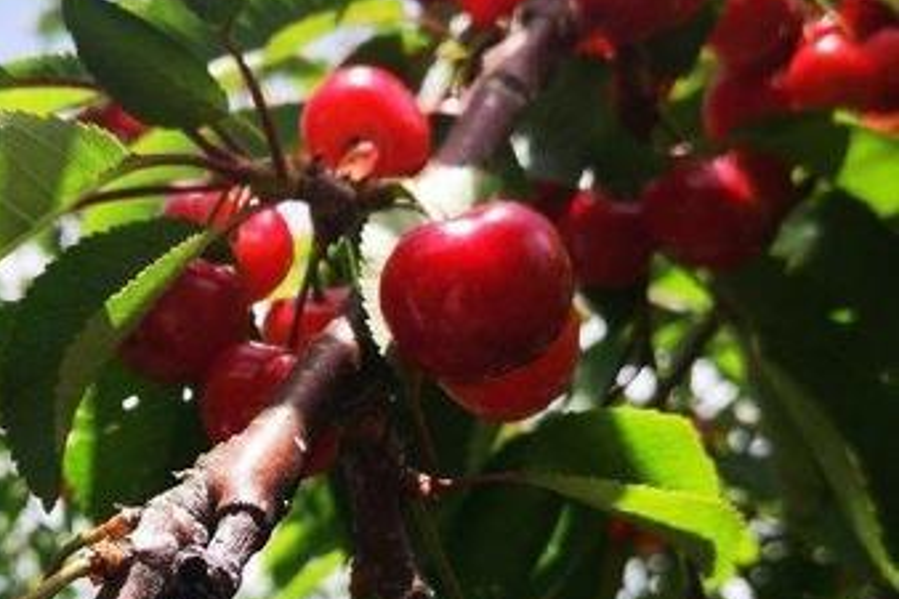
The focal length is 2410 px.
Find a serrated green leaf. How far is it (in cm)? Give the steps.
Pixel: (81, 334)
Edges: (11, 448), (160, 219)
Apparent span = sqrt((160 - 11)^2 + (448 - 219)^2) = 273 px
True span ≈ 3.4 cm
Depth = focal length * true span / apparent span = 2410 * 3.4 / 273 = 30.0 cm
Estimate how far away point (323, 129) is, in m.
0.375
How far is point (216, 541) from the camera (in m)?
0.231
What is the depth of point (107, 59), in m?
0.324
